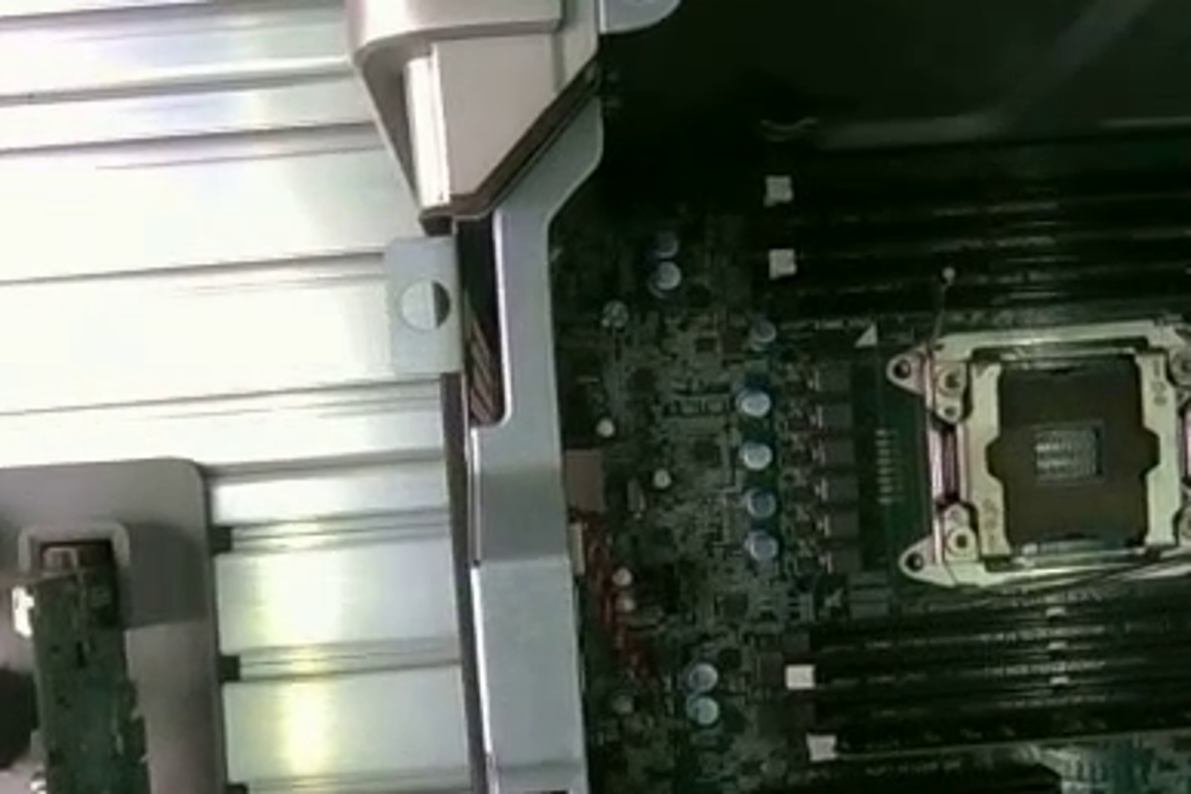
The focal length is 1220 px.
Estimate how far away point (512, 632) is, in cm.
20.3
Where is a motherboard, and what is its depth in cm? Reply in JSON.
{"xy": [1057, 527], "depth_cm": 35.1}
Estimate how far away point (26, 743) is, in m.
0.368
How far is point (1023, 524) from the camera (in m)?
0.350
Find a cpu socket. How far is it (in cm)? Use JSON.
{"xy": [1069, 435], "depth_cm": 35.0}
